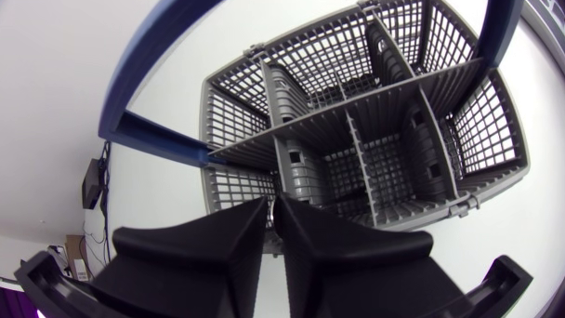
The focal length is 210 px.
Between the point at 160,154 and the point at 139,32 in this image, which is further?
the point at 160,154

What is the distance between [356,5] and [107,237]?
0.867 meters

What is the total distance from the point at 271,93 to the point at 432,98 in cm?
12.3

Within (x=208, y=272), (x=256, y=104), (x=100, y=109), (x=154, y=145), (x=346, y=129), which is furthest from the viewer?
(x=100, y=109)

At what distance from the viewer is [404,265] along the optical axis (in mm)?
40

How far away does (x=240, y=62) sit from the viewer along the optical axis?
6.34 inches

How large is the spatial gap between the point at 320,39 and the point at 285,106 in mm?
63

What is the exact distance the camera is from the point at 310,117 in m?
0.125

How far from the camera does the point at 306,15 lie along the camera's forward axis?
280mm

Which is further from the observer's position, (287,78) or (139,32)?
(287,78)

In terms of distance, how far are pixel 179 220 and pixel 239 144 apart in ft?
0.871

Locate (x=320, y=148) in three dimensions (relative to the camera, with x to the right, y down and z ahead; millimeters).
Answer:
(34, -10, 189)

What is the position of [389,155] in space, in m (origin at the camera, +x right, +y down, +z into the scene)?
(0.110, -0.002, 0.196)

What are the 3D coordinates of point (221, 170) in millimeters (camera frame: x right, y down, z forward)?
(-50, 10, 168)

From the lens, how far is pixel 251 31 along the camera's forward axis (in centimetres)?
32.7

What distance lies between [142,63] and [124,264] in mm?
55

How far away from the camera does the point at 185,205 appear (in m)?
0.327

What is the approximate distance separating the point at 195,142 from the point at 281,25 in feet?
0.877

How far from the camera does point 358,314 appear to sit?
29mm

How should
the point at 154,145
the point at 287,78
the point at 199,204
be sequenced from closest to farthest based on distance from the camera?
the point at 154,145 → the point at 287,78 → the point at 199,204

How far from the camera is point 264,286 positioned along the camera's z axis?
24.1 centimetres

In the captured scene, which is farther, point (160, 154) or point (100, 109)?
point (100, 109)

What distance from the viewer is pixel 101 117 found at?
0.065m
